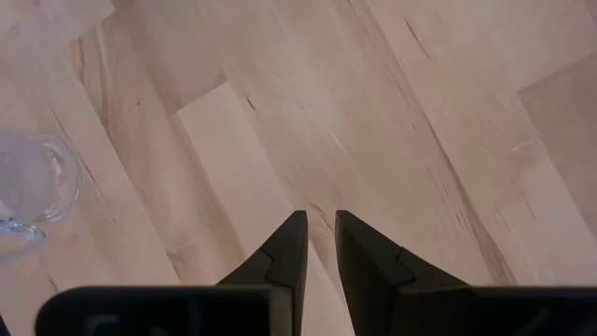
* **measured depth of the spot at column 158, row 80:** 8 inches
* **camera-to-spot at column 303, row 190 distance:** 7 inches
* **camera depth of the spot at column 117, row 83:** 8 inches
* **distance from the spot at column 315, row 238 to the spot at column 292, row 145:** 2 inches
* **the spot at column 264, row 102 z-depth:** 7 inches
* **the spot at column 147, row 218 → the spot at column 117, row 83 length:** 4 inches
